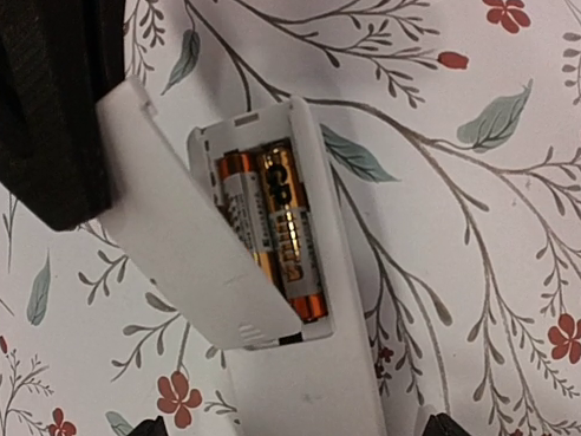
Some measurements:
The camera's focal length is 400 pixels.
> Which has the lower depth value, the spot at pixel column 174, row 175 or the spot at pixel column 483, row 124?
the spot at pixel column 174, row 175
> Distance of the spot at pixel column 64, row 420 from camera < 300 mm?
yes
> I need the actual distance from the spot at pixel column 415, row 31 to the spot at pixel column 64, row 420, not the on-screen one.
approx. 193 mm
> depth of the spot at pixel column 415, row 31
approx. 117 mm
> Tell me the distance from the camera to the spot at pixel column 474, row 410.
approx. 98 mm
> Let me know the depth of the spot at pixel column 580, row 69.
approx. 102 mm
